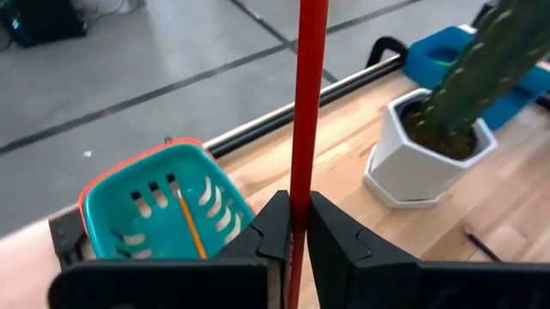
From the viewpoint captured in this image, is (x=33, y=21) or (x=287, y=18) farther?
(x=287, y=18)

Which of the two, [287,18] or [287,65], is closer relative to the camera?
[287,65]

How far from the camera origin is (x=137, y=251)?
387 millimetres

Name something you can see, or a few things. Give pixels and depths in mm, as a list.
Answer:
- red pencil [307, 103]: 81 mm

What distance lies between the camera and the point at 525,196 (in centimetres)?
47.5

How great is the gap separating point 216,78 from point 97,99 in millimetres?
797

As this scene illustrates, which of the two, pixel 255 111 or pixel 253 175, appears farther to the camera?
pixel 255 111

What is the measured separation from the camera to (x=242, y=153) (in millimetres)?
509

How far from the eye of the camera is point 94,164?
1.521m

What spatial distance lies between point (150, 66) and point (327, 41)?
1.467m

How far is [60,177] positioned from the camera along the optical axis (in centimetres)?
146.1

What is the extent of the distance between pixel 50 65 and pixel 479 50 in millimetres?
2631

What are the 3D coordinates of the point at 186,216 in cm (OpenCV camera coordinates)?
(-13.7, 9.1, 42.3)

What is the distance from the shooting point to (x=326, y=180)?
480 millimetres

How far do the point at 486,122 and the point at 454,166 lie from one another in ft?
1.081

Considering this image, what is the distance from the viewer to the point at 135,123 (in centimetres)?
172.6

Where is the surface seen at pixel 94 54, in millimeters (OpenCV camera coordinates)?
(-1417, -796, 2134)

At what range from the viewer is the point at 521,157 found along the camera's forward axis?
1.732ft
